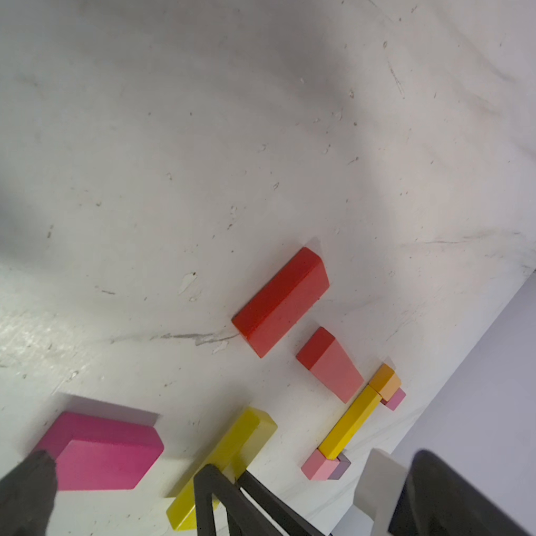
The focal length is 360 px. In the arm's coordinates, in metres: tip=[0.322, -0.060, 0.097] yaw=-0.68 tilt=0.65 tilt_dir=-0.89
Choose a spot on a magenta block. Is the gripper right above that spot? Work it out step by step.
Magenta block: pixel (105, 452)
Spot straight below the gripper: (121, 303)
Error right in the image: about -0.024 m
Error up in the image: about -0.064 m
Image right, in the arm's axes = (cos(yaw), sin(yaw)) = (cos(-0.68), sin(-0.68)) = (0.778, -0.629)
Image up, in the arm's axes = (-sin(yaw), cos(yaw)) = (0.629, 0.778)
Move = error right * image right + error up * image up = -0.024 * (0.778, -0.629) + (-0.064) * (0.629, 0.778) = (-0.059, -0.035) m
New position = tip + move = (0.322, -0.060) + (-0.059, -0.035) = (0.263, -0.095) m
Distance to move = sqrt((-0.059)^2 + (-0.035)^2) = 0.069 m
Lined up (within 0.02 m)? 0.069 >= 0.02, so no
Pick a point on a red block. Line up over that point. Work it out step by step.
Red block: pixel (299, 285)
Spot straight below the gripper: (121, 303)
Error right in the image: about 0.093 m
Error up in the image: about -0.025 m (measured in the arm's xy plane; from this camera angle, the point appears above the landing spot)
Image right, in the arm's axes = (cos(yaw), sin(yaw)) = (cos(-0.68), sin(-0.68)) = (0.778, -0.629)
Image up, in the arm's axes = (-sin(yaw), cos(yaw)) = (0.629, 0.778)
Move = error right * image right + error up * image up = 0.093 * (0.778, -0.629) + (-0.025) * (0.629, 0.778) = (0.057, -0.078) m
New position = tip + move = (0.322, -0.060) + (0.057, -0.078) = (0.379, -0.138) m
Distance to move = sqrt(0.057^2 + (-0.078)^2) = 0.097 m
Lined up before moving (within 0.02 m)? 0.097 >= 0.02, so no
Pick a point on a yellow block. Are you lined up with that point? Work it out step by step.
Yellow block: pixel (362, 406)
Spot straight below the gripper: (121, 303)
Error right in the image: about 0.232 m
Error up in the image: about -0.252 m
Image right, in the arm's axes = (cos(yaw), sin(yaw)) = (cos(-0.68), sin(-0.68)) = (0.778, -0.629)
Image up, in the arm's axes = (-sin(yaw), cos(yaw)) = (0.629, 0.778)
Move = error right * image right + error up * image up = 0.232 * (0.778, -0.629) + (-0.252) * (0.629, 0.778) = (0.022, -0.342) m
New position = tip + move = (0.322, -0.060) + (0.022, -0.342) = (0.344, -0.402) m
Distance to move = sqrt(0.022^2 + (-0.342)^2) = 0.343 m
Lined up (within 0.02 m)? 0.343 >= 0.02, so no
